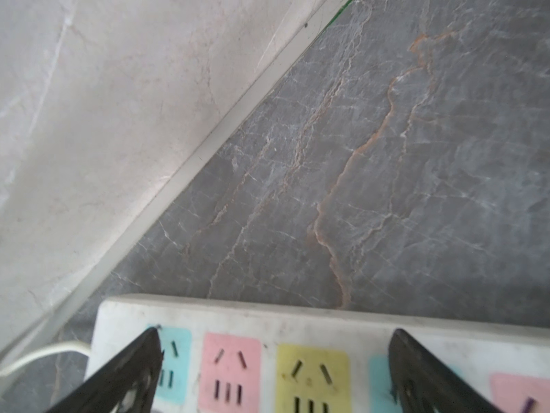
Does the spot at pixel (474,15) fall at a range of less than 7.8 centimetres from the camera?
No.
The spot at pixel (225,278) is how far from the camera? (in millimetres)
163 millimetres.
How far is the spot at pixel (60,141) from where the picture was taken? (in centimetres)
14.9 centimetres.
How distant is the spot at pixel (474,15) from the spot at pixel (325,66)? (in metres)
0.097 metres.
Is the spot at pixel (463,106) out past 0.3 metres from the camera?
No.
